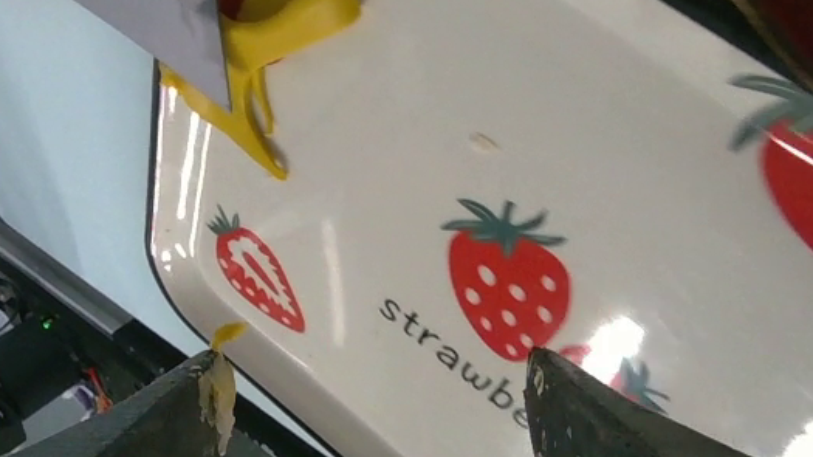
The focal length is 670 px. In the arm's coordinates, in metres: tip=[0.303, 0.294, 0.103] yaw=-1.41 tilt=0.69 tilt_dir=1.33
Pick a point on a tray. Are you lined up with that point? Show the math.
Tray: at (525, 118)
Where the gripper would land, going straight down: (546, 208)
Error right in the image: about -0.010 m
Error up in the image: about 0.027 m
Image right, in the arm's axes = (cos(yaw), sin(yaw)) = (cos(-1.41), sin(-1.41)) = (0.160, -0.987)
Image up, in the arm's axes = (-sin(yaw), cos(yaw)) = (0.987, 0.160)
Move = error right * image right + error up * image up = -0.010 * (0.160, -0.987) + 0.027 * (0.987, 0.160) = (0.025, 0.014) m
Target = tip + move = (0.303, 0.294) + (0.025, 0.014) = (0.328, 0.308) m
Length of the move = sqrt(0.025^2 + 0.014^2) = 0.029 m
Lined up (within 0.02 m)? 0.029 >= 0.02, so no
